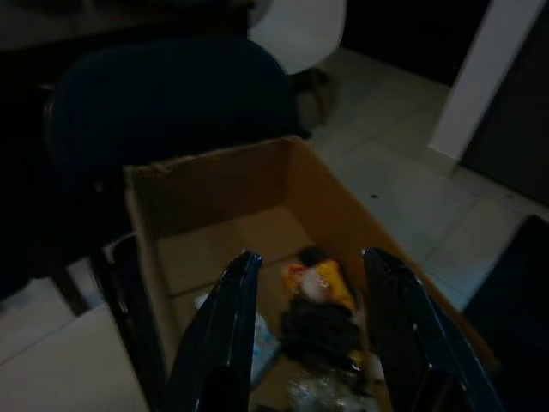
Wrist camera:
Of the surface at (77, 318) and the surface at (349, 378), which sits deeper in the scene?

the surface at (77, 318)

Of the surface at (311, 224) and the surface at (142, 325), which sits deeper in the scene?

the surface at (311, 224)

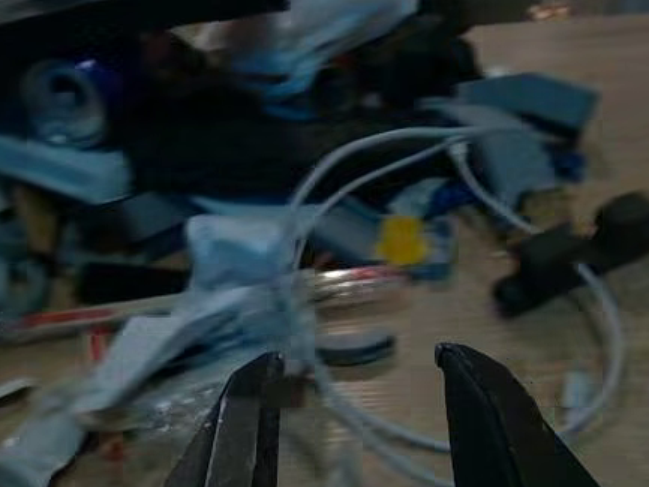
Of the surface at (411, 146) and the surface at (189, 361), which sits deeper in the scene?

the surface at (411, 146)

Of the surface at (252, 53) and the surface at (528, 327), which sits deeper in the scene?

the surface at (252, 53)

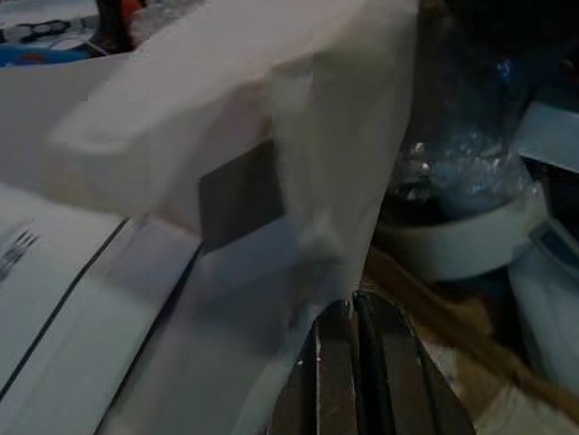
Of the surface at (262, 340) and the surface at (79, 9), which sits deeper in the scene?

the surface at (79, 9)

Of the surface at (318, 291) and the surface at (83, 352), which sits deeper in the scene?

the surface at (83, 352)

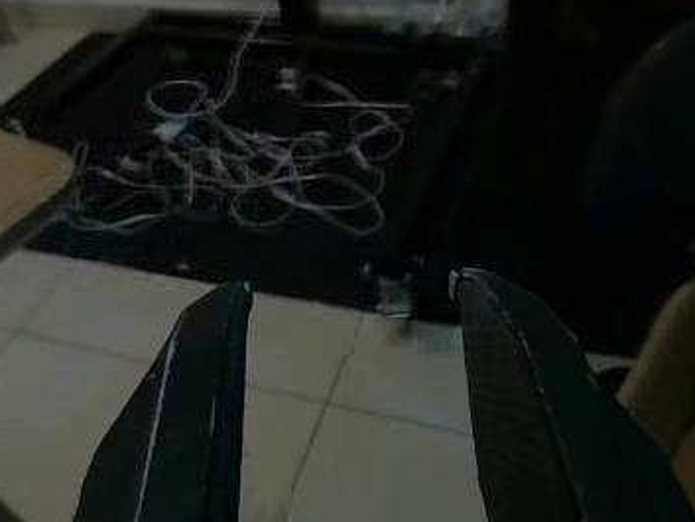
Of the surface at (319, 209) and the surface at (508, 375), which sits deeper in the scene?

the surface at (319, 209)

Of the surface at (534, 324) and the surface at (392, 282), which sits deeper in the scene?

the surface at (392, 282)

